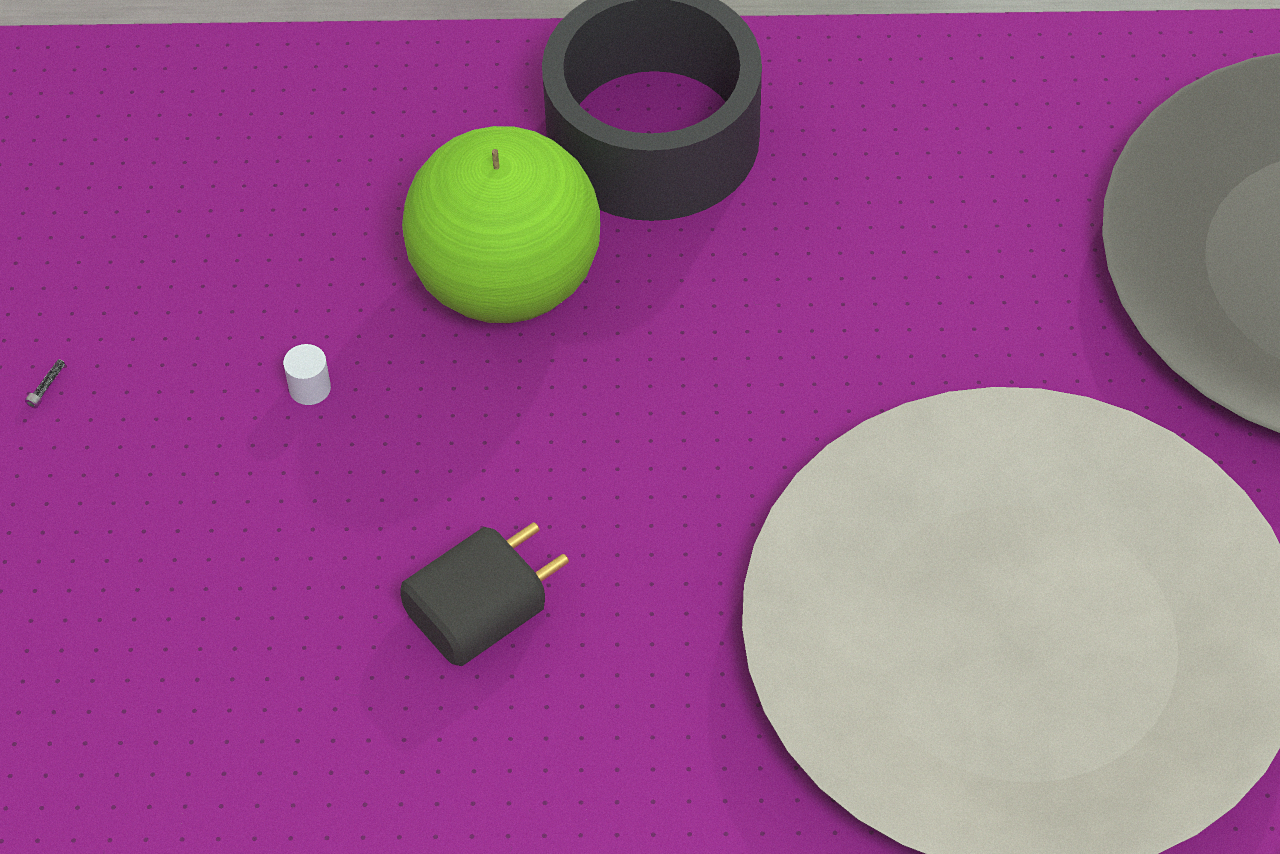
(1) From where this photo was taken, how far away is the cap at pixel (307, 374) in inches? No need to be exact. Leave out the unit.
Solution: 46
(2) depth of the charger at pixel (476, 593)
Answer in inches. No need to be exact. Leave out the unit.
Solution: 43
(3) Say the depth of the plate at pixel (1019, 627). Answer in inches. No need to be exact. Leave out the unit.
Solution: 44
